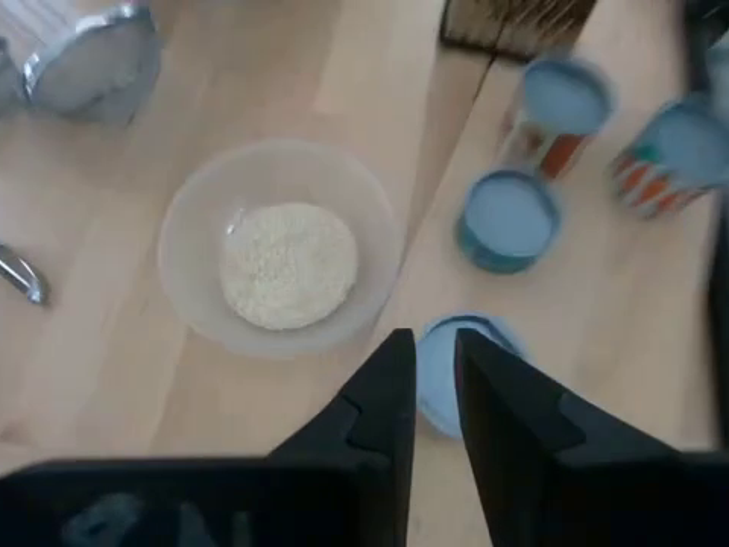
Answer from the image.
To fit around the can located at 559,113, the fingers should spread 5.4cm.
